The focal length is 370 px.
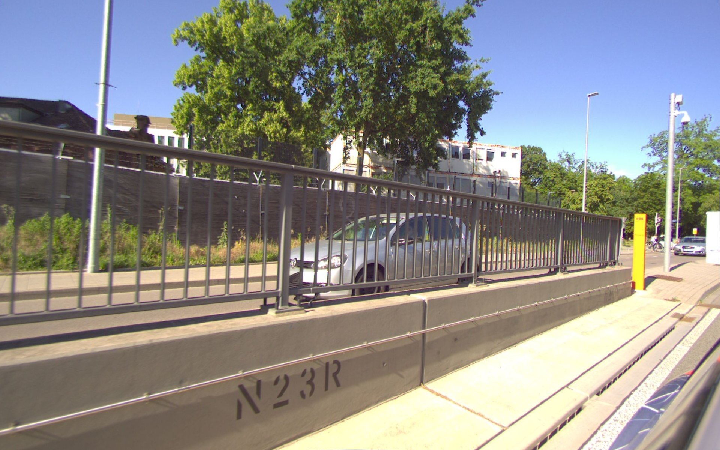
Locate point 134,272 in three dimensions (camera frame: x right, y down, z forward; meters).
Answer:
(-4.50, 1.02, 7.60)

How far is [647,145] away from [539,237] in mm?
86971

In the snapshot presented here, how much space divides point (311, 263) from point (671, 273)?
10.5 m

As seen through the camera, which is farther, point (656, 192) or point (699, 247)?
point (656, 192)

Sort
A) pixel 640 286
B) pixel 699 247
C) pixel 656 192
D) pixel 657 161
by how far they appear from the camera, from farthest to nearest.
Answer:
pixel 657 161, pixel 656 192, pixel 699 247, pixel 640 286

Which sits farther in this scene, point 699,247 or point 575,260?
point 699,247

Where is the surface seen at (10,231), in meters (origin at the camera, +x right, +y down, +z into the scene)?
(-6.84, 0.20, 7.37)

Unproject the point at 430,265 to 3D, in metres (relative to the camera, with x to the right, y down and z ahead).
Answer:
(1.26, 0.71, 6.18)

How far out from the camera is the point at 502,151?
34221mm

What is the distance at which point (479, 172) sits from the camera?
33.8 m

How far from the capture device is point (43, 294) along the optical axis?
5745 mm

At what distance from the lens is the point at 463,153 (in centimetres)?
3980

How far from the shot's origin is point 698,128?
65068 mm

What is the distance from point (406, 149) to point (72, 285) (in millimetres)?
24503

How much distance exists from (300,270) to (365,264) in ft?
3.34

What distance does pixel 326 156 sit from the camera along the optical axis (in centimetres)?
3956

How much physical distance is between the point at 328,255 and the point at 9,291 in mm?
4742

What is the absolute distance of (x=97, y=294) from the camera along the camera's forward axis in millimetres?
5998

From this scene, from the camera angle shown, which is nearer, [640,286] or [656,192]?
[640,286]

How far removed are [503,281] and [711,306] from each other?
3.58m

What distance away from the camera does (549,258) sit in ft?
18.2

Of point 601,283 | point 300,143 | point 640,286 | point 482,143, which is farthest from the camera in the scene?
point 300,143

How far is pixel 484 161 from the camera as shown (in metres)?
33.9
